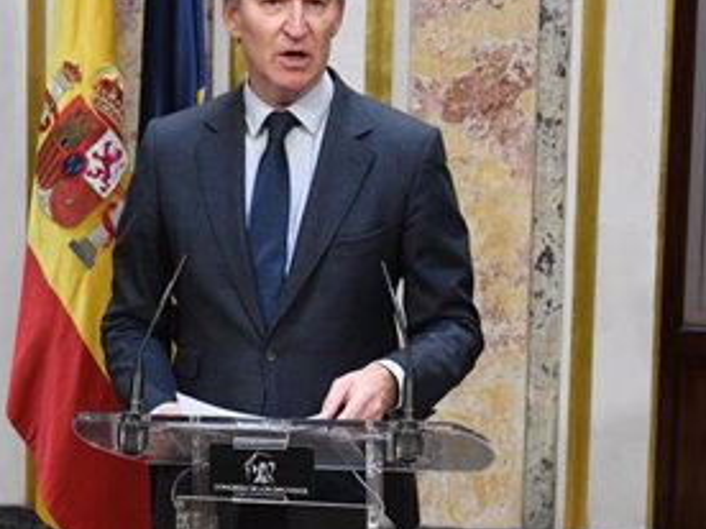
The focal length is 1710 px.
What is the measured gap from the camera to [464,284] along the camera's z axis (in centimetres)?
246

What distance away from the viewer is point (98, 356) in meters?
3.41

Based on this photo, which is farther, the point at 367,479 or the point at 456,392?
the point at 456,392

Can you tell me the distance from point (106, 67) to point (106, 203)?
0.28m

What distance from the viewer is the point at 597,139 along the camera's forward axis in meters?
3.65

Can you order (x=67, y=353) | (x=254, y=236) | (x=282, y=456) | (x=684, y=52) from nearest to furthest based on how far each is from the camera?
(x=282, y=456)
(x=254, y=236)
(x=67, y=353)
(x=684, y=52)

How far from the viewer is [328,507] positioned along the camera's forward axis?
1.98 metres

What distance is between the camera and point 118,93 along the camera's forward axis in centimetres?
344

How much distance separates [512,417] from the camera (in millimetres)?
3703

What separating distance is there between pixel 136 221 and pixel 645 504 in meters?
1.67

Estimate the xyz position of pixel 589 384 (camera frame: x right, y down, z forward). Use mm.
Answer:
(508, 258, 3710)

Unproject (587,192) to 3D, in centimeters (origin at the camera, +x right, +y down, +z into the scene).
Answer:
(50, -15, 367)

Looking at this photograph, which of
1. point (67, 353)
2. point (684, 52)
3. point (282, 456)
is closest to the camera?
point (282, 456)

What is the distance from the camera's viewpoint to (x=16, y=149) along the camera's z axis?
3.69 m

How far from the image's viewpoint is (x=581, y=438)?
372 centimetres

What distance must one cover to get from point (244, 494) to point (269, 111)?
0.72 metres

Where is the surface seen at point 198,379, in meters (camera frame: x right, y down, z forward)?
(-0.22, 0.16, 2.45)

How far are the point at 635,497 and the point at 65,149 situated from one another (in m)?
1.43

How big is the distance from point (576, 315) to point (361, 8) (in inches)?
31.5

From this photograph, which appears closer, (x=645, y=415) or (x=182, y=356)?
(x=182, y=356)

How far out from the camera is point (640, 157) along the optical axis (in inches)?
144

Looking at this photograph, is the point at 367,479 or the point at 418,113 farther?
the point at 418,113

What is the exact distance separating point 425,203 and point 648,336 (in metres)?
1.38
